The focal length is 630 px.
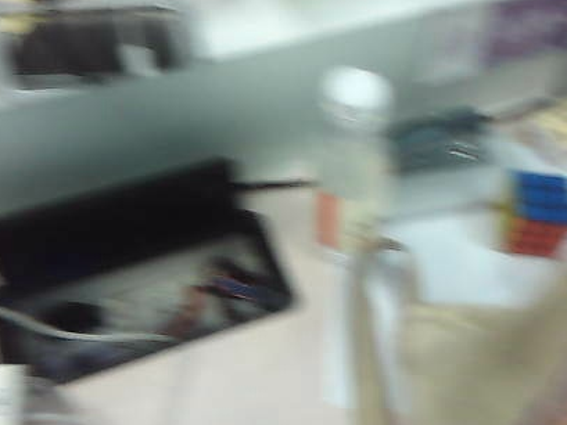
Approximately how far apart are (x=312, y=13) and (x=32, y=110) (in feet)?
1.200

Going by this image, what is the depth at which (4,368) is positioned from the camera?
0.493 metres

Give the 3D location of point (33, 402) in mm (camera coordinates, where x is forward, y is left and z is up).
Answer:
(523, 204, -156)

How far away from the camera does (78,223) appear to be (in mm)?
545

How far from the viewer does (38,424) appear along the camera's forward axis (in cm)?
51.6

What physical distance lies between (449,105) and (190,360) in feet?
1.213

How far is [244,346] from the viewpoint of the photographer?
0.553m

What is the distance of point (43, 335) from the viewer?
560mm

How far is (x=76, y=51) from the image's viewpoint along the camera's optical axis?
0.584m

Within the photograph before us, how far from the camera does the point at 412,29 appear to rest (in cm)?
55.5

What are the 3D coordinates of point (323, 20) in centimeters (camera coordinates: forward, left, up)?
(72.8, -4.6, 22.1)

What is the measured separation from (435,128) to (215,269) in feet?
0.859

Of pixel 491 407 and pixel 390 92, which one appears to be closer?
pixel 491 407

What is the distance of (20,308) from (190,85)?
0.836ft

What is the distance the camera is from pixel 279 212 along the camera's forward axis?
0.636m

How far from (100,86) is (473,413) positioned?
384 millimetres

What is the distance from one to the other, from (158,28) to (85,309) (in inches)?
11.81

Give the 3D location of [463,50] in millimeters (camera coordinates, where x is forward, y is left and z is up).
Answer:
(595, -171, 154)

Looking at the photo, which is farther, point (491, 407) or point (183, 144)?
point (183, 144)

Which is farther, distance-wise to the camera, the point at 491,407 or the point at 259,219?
the point at 259,219

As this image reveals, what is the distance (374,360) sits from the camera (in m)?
0.539
